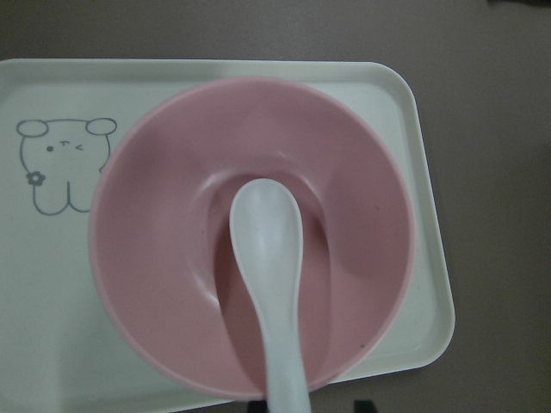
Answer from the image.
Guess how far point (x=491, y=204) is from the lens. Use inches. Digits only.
12.1
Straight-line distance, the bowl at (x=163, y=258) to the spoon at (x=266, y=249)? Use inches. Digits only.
2.0
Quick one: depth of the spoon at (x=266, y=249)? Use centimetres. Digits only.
20.3
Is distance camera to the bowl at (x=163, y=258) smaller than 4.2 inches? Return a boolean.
False
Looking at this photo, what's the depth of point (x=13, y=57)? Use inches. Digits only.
9.9
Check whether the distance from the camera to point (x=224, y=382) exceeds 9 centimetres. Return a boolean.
True
